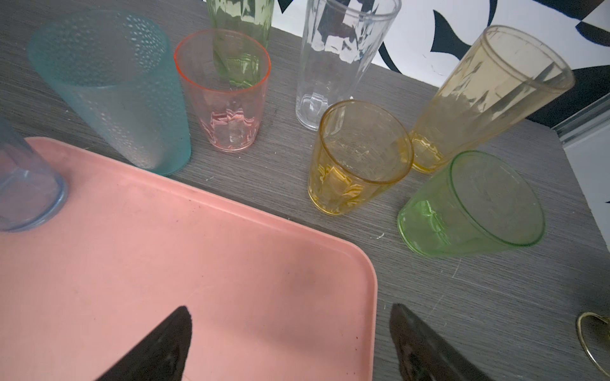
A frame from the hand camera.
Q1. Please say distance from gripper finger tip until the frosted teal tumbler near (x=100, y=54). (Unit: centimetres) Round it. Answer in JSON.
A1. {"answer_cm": 23}

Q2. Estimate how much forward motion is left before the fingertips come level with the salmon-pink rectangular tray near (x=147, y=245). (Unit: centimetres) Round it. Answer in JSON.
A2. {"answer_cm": 9}

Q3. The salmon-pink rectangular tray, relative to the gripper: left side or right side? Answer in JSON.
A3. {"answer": "left"}

